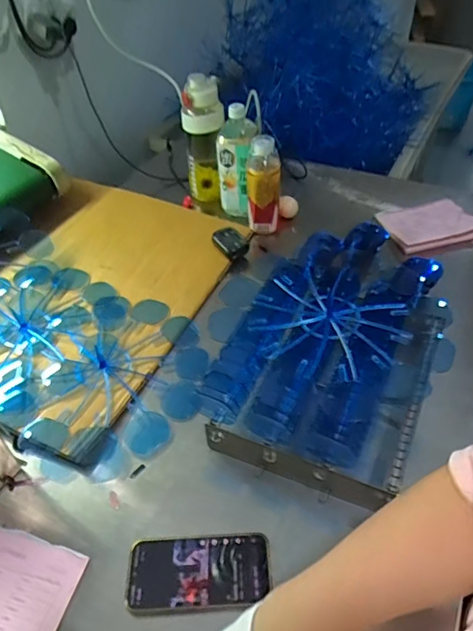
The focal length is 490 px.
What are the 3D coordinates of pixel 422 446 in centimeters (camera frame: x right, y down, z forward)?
(27.1, 19.0, 70.8)

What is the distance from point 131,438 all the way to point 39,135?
849mm

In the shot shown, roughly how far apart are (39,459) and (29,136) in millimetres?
816

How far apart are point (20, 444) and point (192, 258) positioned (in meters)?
0.444

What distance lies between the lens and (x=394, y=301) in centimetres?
68.4

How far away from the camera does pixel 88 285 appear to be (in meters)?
0.903

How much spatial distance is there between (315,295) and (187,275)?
289 millimetres

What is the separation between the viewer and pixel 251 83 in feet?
4.637

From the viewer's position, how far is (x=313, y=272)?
731 mm

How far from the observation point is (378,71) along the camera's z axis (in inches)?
56.54

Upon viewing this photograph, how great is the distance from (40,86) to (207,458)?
3.072 feet

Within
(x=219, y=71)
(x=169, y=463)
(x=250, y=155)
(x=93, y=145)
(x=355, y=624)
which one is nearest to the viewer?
(x=355, y=624)

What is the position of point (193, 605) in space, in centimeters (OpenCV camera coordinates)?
(-4.6, 30.8, 51.6)

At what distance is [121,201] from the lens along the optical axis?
3.383 ft

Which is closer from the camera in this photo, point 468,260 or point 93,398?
point 93,398

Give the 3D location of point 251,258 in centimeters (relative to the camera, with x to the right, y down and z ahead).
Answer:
(3.2, -12.1, 103.7)

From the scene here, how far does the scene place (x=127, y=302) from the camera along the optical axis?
2.809 feet

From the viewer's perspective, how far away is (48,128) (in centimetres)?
119.3

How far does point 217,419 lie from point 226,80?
4.649 feet

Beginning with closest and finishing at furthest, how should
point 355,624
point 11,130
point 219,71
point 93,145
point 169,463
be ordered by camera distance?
point 355,624
point 169,463
point 11,130
point 93,145
point 219,71

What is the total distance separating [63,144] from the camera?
1249mm

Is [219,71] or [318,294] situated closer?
[318,294]

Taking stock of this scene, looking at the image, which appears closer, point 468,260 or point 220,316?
point 220,316
